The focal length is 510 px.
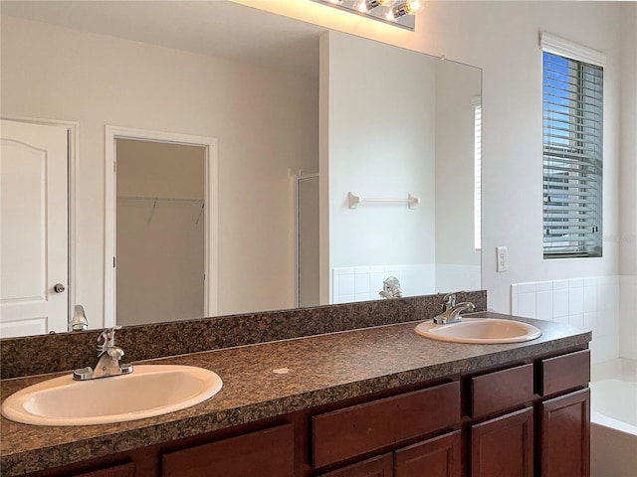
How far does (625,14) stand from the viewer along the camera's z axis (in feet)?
10.6

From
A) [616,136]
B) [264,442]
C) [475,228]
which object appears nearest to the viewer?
[264,442]

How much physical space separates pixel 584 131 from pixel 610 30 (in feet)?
2.24

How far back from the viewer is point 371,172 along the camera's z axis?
2.16 metres

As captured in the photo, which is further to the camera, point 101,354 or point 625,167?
point 625,167

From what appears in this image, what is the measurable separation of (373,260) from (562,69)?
72.0 inches

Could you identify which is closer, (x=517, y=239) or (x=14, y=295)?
(x=14, y=295)

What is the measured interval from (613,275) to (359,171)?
210 centimetres

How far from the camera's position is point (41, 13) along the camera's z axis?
4.63 feet

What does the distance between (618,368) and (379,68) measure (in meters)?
2.47

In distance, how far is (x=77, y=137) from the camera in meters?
1.45

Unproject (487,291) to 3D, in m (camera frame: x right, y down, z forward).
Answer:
(0.84, 0.26, 2.52)

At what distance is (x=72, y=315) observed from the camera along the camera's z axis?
145 cm

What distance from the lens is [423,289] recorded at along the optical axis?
2264 mm

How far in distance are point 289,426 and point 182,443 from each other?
252 millimetres

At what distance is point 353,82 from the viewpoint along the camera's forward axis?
2.09 meters

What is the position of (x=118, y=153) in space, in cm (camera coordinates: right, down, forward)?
(-59, -25, 150)

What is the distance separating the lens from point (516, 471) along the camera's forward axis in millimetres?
1717

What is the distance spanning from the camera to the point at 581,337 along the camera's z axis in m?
1.89

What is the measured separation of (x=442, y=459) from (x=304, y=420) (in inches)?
20.6

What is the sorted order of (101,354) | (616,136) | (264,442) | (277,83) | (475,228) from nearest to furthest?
(264,442)
(101,354)
(277,83)
(475,228)
(616,136)

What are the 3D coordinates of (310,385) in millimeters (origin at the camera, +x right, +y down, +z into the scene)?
(-21, 365, 1260)

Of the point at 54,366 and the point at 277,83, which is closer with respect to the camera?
the point at 54,366
